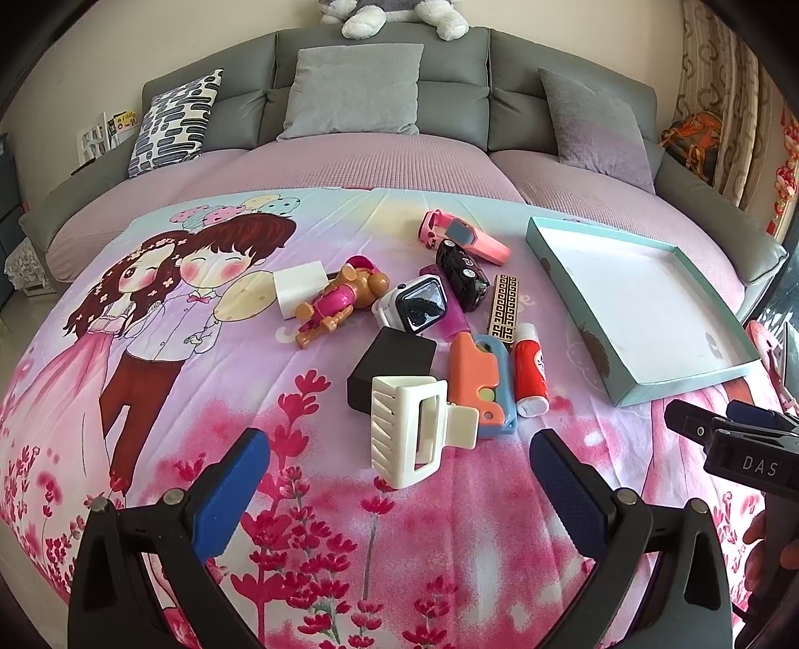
### Next, the distance between the printed bedspread at pixel (x=154, y=361) and the white smartwatch at pixel (x=412, y=307). (Unit: metres)
0.214 m

### What's the minimum gripper opening that fits around the white smartwatch? (Unit: metres)
0.035 m

### What is the true length of the white smartwatch, not its size in pixels? (Unit: metres)
0.049 m

